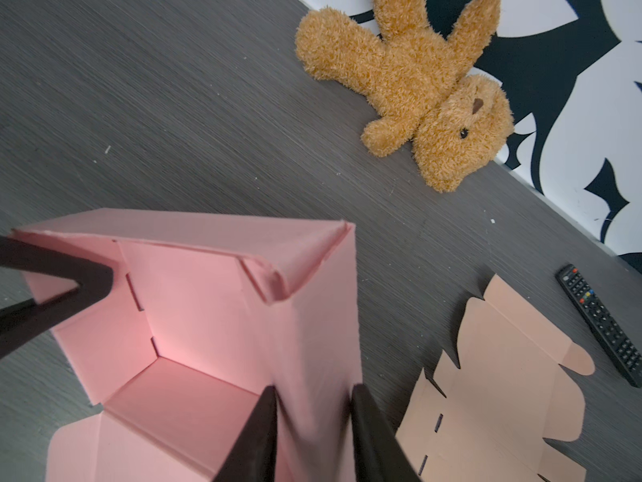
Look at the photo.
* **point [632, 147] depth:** 0.41 m.
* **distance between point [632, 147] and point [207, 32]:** 0.64 m.
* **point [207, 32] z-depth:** 0.38 m.
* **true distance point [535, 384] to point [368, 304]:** 0.26 m.
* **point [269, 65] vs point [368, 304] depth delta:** 0.06 m.
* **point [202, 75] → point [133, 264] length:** 0.30 m.
